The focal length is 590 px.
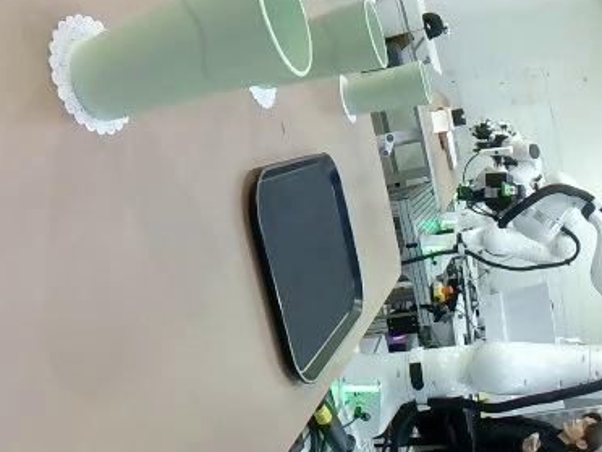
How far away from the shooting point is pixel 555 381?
1072 millimetres

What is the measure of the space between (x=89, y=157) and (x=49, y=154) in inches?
1.67

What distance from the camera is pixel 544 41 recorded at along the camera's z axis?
191.68 inches

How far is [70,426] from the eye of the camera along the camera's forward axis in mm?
338

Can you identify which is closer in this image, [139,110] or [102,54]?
[102,54]

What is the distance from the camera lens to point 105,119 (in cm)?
42.5

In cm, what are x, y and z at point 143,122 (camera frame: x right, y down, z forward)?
(-13.2, -8.9, 47.8)

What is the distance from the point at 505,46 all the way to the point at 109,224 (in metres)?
5.289

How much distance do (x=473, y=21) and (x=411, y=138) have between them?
9.578 feet

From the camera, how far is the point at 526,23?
16.031 feet

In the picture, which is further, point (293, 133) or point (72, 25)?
point (293, 133)

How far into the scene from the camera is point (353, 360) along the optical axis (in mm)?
1252

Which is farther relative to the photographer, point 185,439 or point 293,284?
point 293,284

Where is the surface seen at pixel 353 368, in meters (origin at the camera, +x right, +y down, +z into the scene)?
(0.114, 0.306, 1.237)

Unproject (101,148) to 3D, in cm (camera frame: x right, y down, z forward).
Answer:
(-14.9, -6.0, 42.2)

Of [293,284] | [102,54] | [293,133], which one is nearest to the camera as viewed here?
[102,54]

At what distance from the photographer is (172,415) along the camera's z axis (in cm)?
44.1

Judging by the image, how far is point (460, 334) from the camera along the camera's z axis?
113.50 inches

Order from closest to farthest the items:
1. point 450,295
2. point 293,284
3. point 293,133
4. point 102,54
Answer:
point 102,54
point 293,284
point 293,133
point 450,295

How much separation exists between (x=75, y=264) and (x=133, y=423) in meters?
0.122

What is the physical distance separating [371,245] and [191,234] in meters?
0.637

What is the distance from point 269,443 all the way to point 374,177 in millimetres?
745

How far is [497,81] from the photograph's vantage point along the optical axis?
5141 mm
